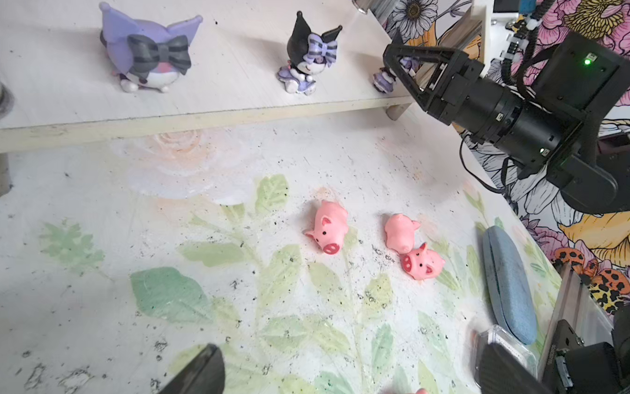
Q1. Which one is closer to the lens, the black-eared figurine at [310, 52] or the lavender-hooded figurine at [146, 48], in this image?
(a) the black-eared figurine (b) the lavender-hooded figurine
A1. b

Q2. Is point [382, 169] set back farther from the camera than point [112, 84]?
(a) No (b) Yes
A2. b

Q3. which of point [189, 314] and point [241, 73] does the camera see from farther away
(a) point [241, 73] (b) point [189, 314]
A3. a

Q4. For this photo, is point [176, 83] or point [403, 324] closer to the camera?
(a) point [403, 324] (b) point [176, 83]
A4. b

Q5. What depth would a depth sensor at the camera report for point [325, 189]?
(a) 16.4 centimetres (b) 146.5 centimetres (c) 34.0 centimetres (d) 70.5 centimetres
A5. c

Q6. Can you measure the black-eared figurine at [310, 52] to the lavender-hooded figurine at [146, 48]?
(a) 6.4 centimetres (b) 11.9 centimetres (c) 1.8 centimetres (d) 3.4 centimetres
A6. b

